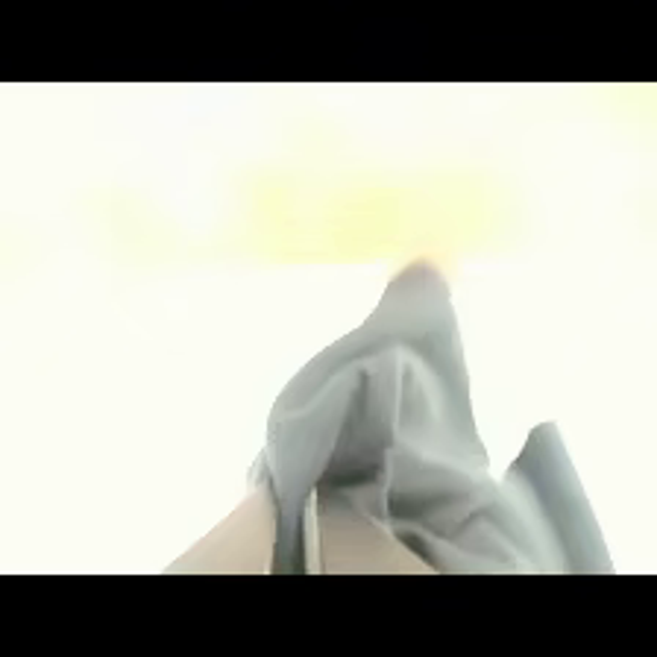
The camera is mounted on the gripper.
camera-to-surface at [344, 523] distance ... 15.7 cm
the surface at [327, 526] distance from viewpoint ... 16.0 cm
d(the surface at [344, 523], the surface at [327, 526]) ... 0.5 cm
